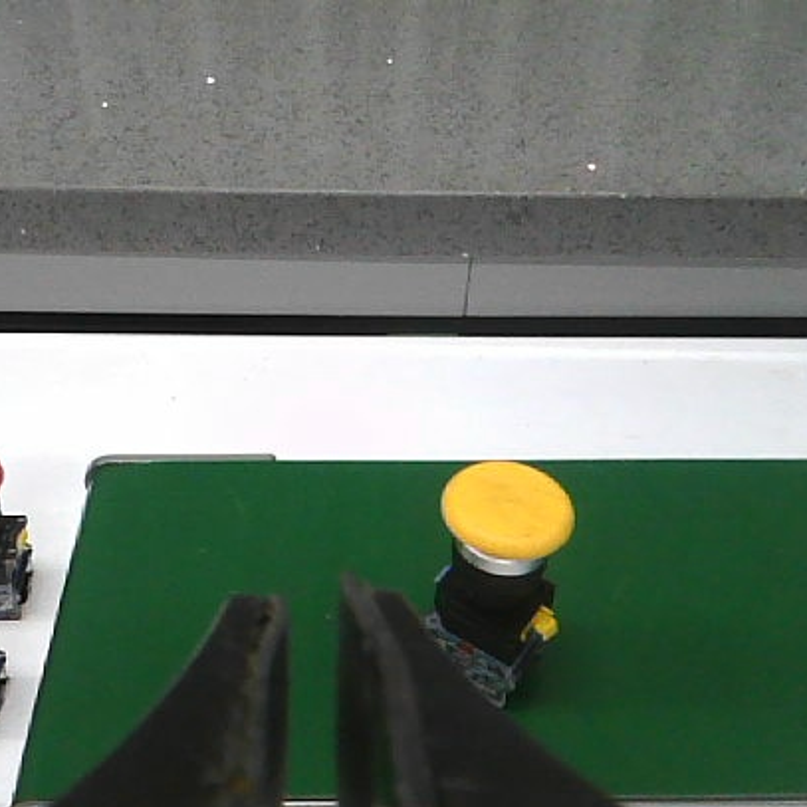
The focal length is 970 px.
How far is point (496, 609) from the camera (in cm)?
29.9
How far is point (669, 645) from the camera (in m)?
0.336
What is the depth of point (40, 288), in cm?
58.3
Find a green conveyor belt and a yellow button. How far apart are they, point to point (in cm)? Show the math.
Green conveyor belt: pixel (746, 649), depth ≈ 33.4 cm
Yellow button: pixel (508, 510), depth ≈ 27.9 cm
Gap in the image plane ≈ 10.5 cm
Depth gap = 33.4 − 27.9 = 5.5 cm
Distance = √(gap in the image plane² + depth gap²) = √(10.5² + 5.5²) = 11.9 cm
